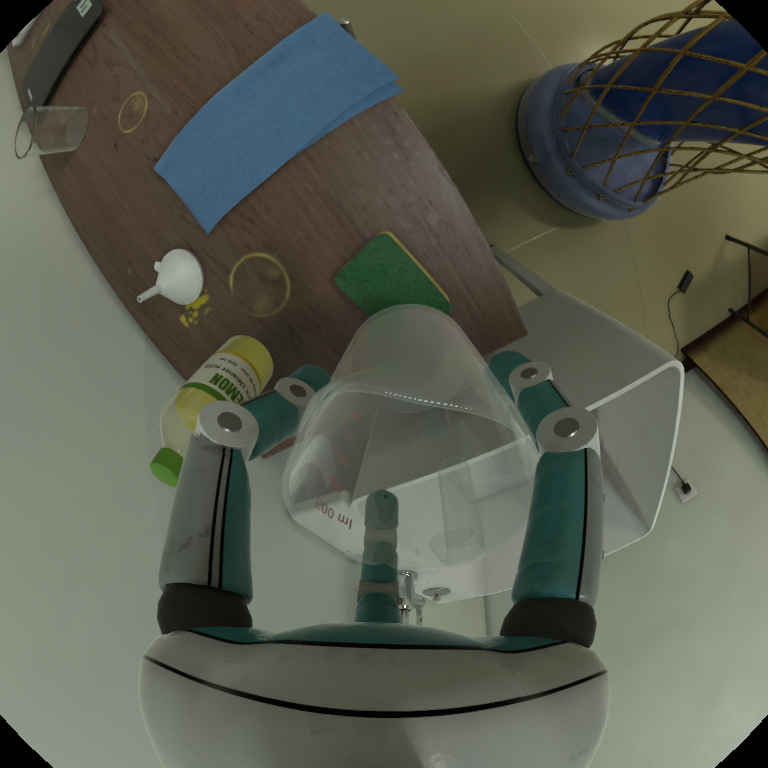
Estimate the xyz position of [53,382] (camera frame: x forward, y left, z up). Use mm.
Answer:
(194, 365, 2)

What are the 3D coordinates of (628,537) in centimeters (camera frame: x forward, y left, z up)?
(50.8, -59.6, -37.4)

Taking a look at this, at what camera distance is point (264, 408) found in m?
0.087

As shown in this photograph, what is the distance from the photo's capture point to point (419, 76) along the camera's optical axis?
632mm

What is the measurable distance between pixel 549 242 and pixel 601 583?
4.201ft

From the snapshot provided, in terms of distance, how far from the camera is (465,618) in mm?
785

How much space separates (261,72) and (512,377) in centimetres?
33.6

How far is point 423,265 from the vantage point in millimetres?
275

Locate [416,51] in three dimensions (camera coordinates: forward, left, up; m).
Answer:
(0.571, -0.107, 1.099)

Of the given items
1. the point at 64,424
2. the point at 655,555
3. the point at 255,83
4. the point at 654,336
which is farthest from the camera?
the point at 654,336

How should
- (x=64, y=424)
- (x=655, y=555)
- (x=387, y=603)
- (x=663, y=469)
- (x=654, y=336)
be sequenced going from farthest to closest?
(x=654, y=336), (x=655, y=555), (x=663, y=469), (x=64, y=424), (x=387, y=603)

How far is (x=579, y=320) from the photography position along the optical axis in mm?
405

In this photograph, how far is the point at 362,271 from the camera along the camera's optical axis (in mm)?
252

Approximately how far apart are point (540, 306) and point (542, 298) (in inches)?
1.34

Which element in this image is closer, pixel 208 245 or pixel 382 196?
pixel 382 196

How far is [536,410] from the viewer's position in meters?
0.084

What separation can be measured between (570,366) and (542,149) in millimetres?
746

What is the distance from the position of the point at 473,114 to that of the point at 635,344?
3.053 ft

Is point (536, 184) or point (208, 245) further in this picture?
point (536, 184)

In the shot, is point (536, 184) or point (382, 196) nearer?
point (382, 196)

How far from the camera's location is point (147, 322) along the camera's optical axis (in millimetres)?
325

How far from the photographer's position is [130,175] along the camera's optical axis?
21.2cm

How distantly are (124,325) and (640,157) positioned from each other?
135.4 cm
